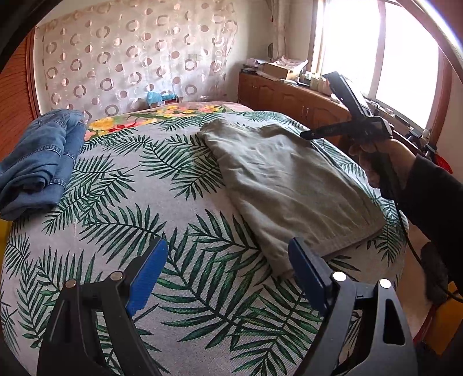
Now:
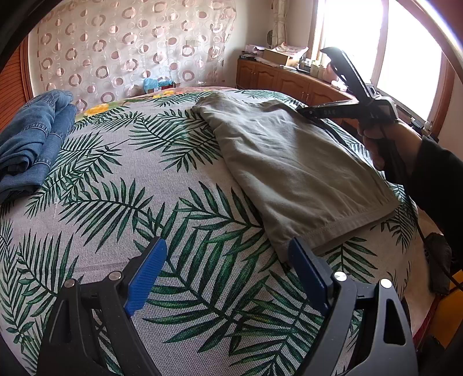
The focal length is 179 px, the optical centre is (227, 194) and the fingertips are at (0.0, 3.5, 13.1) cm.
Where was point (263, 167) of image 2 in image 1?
[260, 197]
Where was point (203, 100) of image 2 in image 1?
[207, 127]
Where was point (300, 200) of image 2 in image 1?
[290, 225]
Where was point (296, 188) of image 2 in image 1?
[287, 215]
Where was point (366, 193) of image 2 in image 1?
[354, 214]
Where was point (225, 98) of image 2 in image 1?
[227, 125]
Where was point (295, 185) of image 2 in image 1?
[287, 211]
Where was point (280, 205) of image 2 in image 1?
[272, 230]
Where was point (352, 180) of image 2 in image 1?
[341, 203]
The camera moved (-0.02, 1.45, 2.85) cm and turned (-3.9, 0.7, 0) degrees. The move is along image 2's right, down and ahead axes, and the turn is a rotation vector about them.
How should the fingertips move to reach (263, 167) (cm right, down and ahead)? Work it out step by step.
Match in image 1: (260, 197)
Lens distortion: small
Without the rotation = (260, 197) rotated by (3.9, -0.7, 0) degrees = (258, 185)
Shift in y = 185 − 167 = 18 px
Pixels from centre = 185 − 194 = -9 px
Depth = (focal length × move down − pixels from centre × move ahead) / shift = (179 × 1.45 − (-9) × 2.85) / 18 = (259.55 − (-25.65)) / 18 = 285.2 / 18 = 15.8 cm
Right of the camera = (x − centre x) × depth / focal length = (263 − 227) × 15.8 / 179 = 3.2 cm
Down from the camera = (y − centre y) × depth / focal length = (167 − 194) × 15.8 / 179 = -2.4 cm
From the fingertips = (right, down, depth) − fingertips = (3.2, -2.4, 15.8) − (0.0, 3.5, 13.1) = (3.2, -5.9, 2.7) cm
Between the fingers? no
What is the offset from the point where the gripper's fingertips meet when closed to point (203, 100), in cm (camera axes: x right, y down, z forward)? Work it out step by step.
Match in image 1: (207, 127)
Lens distortion: too large to triangulate
Depth ≈ 27.3 cm
Right of the camera ≈ -4.0 cm
Down from the camera ≈ -15.9 cm
From the fingertips = (right, down, depth) − fingertips = (-4.0, -15.9, 27.3) − (0.0, 3.5, 13.1) = (-4.0, -19.4, 14.2) cm
Between the fingers? no
